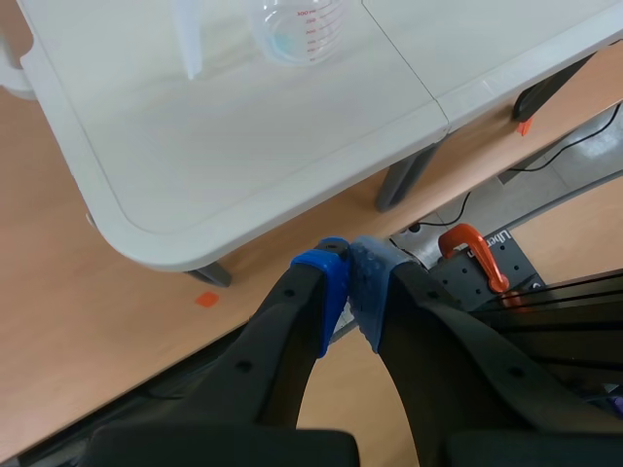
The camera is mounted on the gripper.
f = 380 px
Input: Is point 520,376 less than 50 millimeters from the camera?
Output: no
Input: How much is the distance from point 234,236 to point 165,365?
Output: 280 millimeters
Input: how far away is point 327,207 from point 54,434
Output: 442 millimeters
Input: At what distance from the camera does point 165,365 appear?
Output: 472 millimeters
Input: If I'm looking through this camera, how far away is point 484,204?
Output: 1261 millimeters
Input: distance camera point 250,310
Output: 486 millimeters
Input: Distance between point 250,310 and point 520,376 please
Output: 440 millimeters
